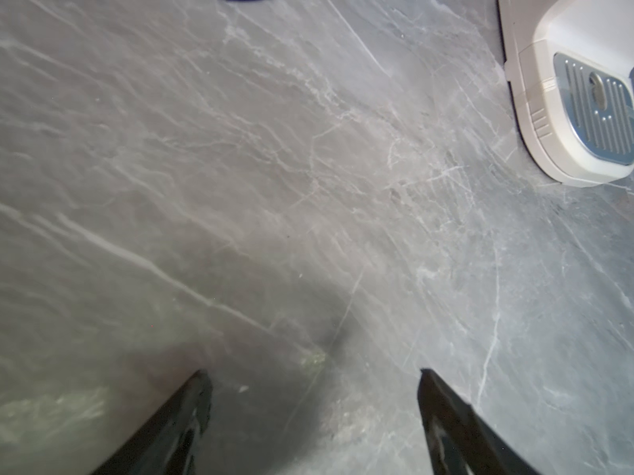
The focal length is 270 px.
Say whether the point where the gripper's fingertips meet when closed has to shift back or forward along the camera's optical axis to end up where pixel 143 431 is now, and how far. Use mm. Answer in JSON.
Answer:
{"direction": "back", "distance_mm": 28}

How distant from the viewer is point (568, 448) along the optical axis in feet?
0.547

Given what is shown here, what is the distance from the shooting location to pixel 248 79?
123 millimetres

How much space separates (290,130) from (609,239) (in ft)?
0.907

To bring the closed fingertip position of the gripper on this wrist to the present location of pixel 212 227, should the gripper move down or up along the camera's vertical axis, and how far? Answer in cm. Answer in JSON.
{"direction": "up", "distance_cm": 5.3}

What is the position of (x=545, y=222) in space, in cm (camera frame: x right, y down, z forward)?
(16.5, -1.0, 19.1)

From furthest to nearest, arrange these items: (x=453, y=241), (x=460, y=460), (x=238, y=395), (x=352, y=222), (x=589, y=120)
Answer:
(x=589, y=120), (x=453, y=241), (x=352, y=222), (x=238, y=395), (x=460, y=460)

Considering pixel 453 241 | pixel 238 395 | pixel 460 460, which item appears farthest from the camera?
pixel 453 241

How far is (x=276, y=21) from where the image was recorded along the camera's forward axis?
0.435 feet

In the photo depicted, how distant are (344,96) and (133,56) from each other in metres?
0.096

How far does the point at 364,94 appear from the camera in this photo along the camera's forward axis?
0.481 ft

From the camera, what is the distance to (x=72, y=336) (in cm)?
8.8

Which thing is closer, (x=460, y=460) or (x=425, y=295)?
(x=460, y=460)

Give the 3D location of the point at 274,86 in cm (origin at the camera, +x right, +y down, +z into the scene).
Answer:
(-2.1, -6.8, 12.7)

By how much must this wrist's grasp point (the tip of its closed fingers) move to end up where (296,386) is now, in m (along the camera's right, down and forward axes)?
(-0.009, 0.009, 0.016)

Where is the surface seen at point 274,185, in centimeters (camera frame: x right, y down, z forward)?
(-2.0, -2.2, 12.1)

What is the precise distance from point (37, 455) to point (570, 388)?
0.271m

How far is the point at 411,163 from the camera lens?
0.152m

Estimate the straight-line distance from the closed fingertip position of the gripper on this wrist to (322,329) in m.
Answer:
0.026

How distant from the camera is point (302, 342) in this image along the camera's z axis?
116mm

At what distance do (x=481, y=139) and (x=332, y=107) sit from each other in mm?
111

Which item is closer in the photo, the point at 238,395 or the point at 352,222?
the point at 238,395

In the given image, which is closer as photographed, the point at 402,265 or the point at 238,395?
the point at 238,395

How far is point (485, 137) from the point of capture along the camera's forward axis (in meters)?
0.180

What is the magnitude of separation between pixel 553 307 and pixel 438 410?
15.9cm

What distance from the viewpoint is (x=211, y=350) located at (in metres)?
0.103

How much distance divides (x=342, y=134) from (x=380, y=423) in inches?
5.22
